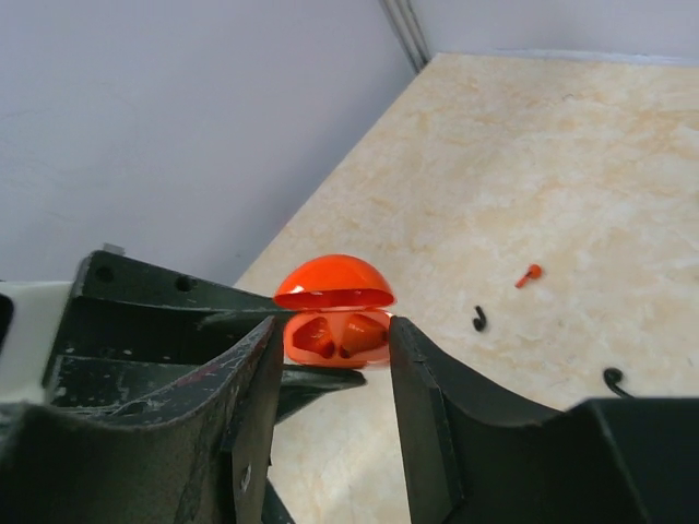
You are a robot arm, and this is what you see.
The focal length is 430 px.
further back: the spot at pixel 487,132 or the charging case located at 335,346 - the spot at pixel 487,132
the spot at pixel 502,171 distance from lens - 57.1 cm
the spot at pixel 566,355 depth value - 41.0 cm
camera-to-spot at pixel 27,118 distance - 53.7 cm
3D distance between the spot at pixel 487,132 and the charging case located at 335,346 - 55.9 cm
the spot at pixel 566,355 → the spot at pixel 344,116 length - 58.4 cm
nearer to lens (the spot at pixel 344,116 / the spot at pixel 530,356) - the spot at pixel 530,356
